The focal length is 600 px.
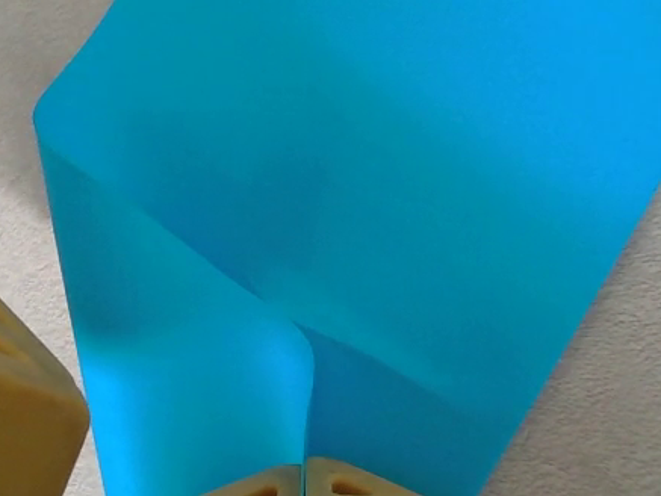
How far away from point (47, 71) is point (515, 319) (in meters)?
0.101

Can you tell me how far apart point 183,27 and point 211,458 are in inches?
2.99

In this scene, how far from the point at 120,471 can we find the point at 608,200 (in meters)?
0.092

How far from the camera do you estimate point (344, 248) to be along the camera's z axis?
0.094 m

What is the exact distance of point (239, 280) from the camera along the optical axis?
100mm

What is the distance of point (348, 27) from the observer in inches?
3.75

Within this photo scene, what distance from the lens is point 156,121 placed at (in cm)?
10.7

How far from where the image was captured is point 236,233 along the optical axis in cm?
10.0

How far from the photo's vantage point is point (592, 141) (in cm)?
8.3

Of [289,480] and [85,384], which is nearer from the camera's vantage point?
[289,480]

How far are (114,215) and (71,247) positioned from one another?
0.039ft

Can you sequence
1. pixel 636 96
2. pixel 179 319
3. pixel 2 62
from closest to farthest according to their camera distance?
1. pixel 636 96
2. pixel 179 319
3. pixel 2 62

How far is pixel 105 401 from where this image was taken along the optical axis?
0.106 m

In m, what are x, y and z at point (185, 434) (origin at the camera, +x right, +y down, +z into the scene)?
(-0.025, 0.033, 0.101)

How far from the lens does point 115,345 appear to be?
10.7 centimetres

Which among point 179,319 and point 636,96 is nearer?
point 636,96

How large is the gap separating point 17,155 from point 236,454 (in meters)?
0.076

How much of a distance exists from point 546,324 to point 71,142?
0.092 m

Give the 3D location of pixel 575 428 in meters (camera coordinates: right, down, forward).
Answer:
(0.034, 0.025, 0.083)

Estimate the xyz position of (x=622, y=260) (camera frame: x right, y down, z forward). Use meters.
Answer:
(0.040, 0.002, 0.082)

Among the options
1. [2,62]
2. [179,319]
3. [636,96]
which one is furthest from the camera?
[2,62]

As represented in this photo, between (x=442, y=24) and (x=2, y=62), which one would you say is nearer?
(x=442, y=24)

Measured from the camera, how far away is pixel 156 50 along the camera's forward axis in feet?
0.356
